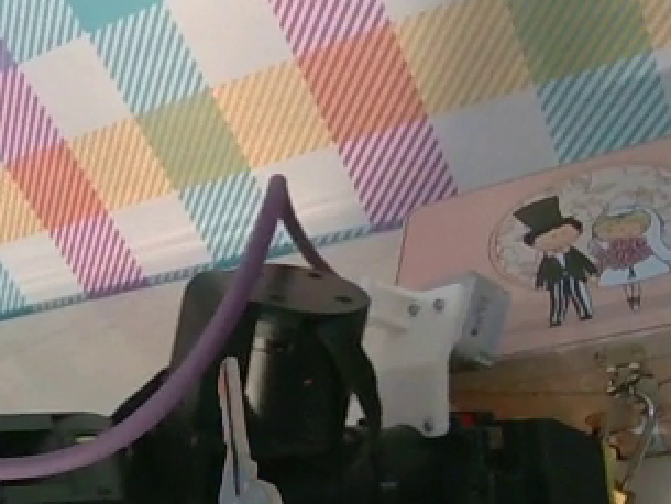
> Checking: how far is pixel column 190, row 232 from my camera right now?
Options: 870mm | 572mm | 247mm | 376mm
870mm
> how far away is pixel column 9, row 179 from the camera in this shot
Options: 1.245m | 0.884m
0.884m
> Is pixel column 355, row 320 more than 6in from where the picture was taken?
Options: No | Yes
Yes
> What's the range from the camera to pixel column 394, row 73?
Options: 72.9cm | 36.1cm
72.9cm
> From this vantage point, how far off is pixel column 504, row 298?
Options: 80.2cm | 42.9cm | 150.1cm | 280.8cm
42.9cm
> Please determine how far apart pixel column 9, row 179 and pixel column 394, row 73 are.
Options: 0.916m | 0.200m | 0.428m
0.428m
